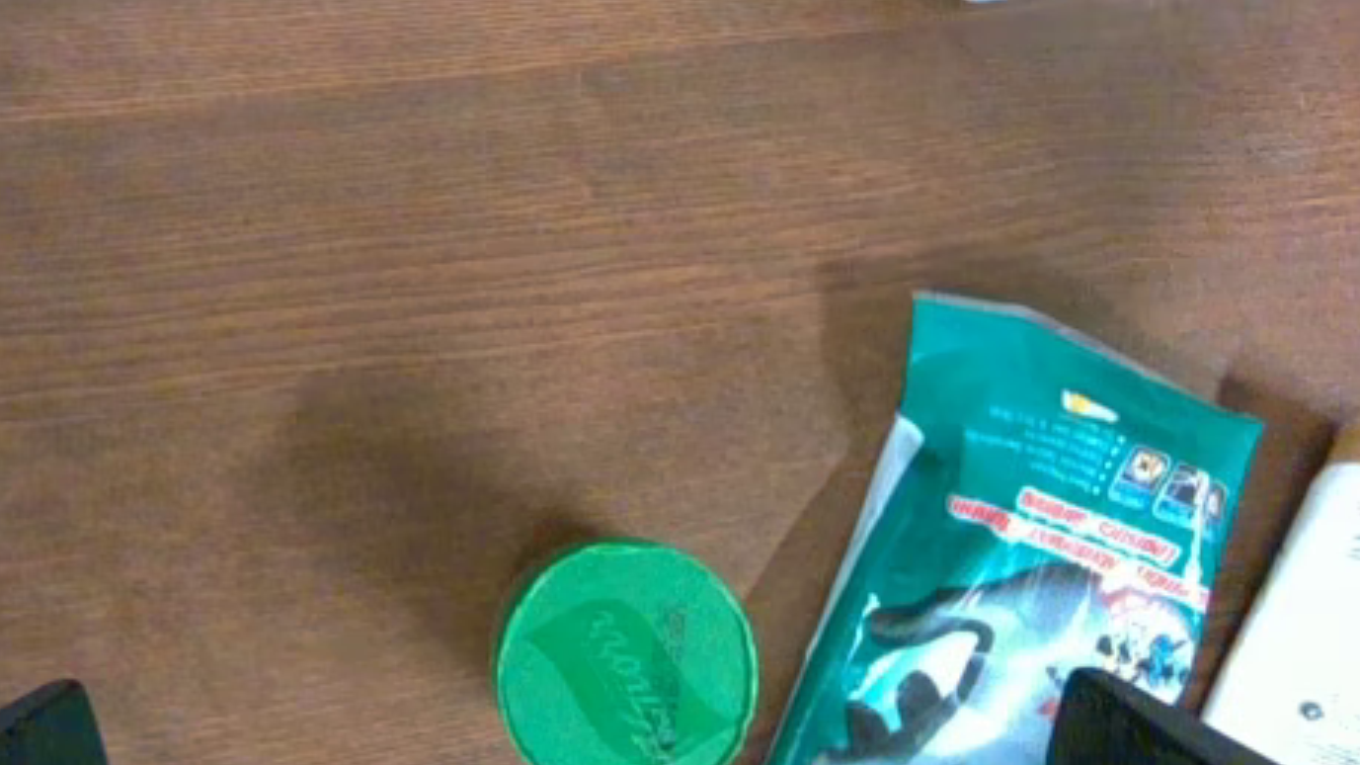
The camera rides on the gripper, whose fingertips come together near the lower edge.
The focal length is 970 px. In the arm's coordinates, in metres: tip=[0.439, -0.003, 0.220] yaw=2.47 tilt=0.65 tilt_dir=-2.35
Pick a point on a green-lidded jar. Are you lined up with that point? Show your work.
Green-lidded jar: pixel (623, 644)
Where the gripper would land if lowered straight down: (528, 637)
Error right in the image ≈ 0.024 m
Error up in the image ≈ -0.001 m
Image right, in the arm's axes = (cos(yaw), sin(yaw)) = (cos(2.47), sin(2.47)) = (-0.783, 0.622)
Image up, in the arm's axes = (-sin(yaw), cos(yaw)) = (-0.622, -0.783)
Move = error right · image right + error up · image up = 0.024 · (-0.783, 0.622) + (-0.001) · (-0.622, -0.783) = (-0.018, 0.016) m
Goal = tip + move = (0.439, -0.003) + (-0.018, 0.016) = (0.421, 0.013) m
Length of the move = √((-0.018)² + 0.016²) = 0.024 m
Lined up (within 0.02 m)? 0.024 ≥ 0.02, so no
